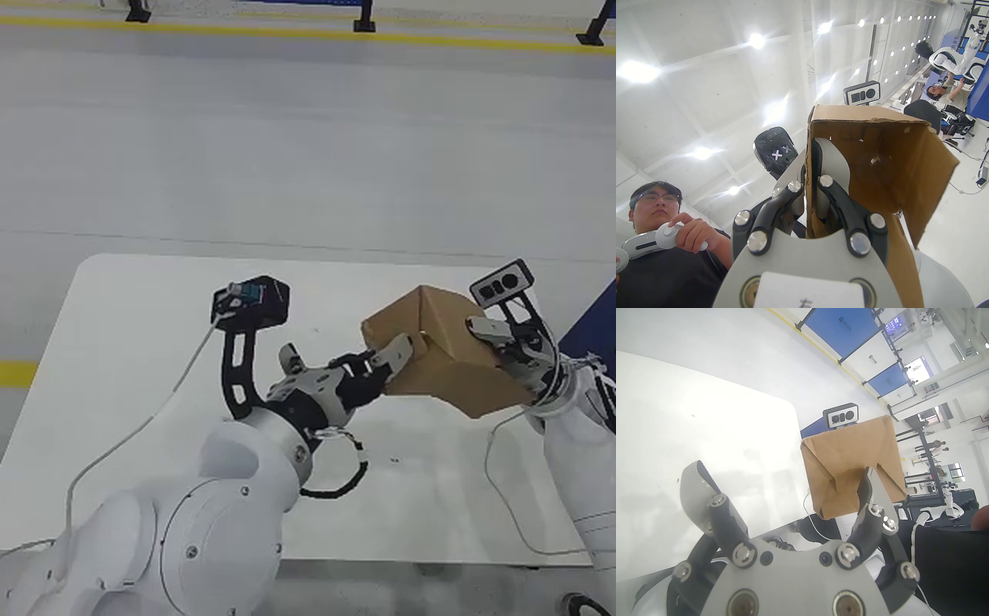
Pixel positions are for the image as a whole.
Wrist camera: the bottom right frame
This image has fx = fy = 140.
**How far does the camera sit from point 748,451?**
0.530 m

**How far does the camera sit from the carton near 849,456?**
0.137 m

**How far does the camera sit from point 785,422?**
0.709 m

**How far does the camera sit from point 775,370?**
1.875 m

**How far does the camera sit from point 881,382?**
4.511 m

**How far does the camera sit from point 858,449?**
0.136 m

